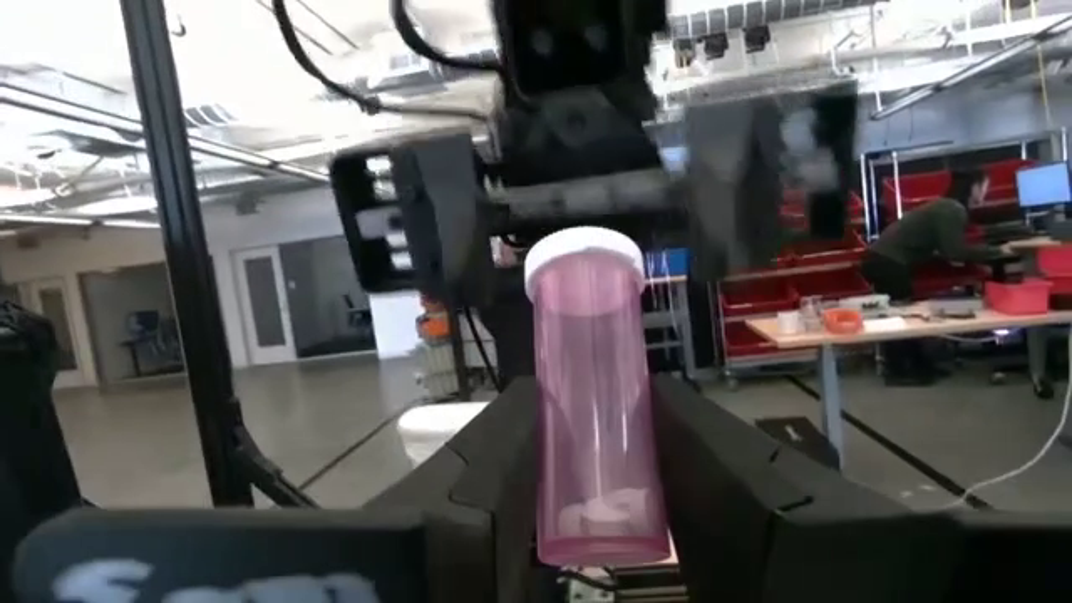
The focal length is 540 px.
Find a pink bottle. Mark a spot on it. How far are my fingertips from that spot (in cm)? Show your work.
Where the fingertips would meet: pixel (590, 396), depth: about 10.9 cm
Pink bottle: pixel (600, 520), depth: about 9.1 cm
Forward = object depth - fingertip depth = 9.1 - 10.9 = -1.8 cm
Right of the fingertips: about 0.0 cm
Down from the fingertips: about 1.8 cm
Total distance = sqrt(forward^2 + right^2 + down^2) = sqrt((-1.8)^2 + 0.0^2 + 1.8^2) = 2.5 cm
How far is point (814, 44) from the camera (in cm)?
407.7
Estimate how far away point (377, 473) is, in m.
3.29
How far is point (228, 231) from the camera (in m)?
5.37
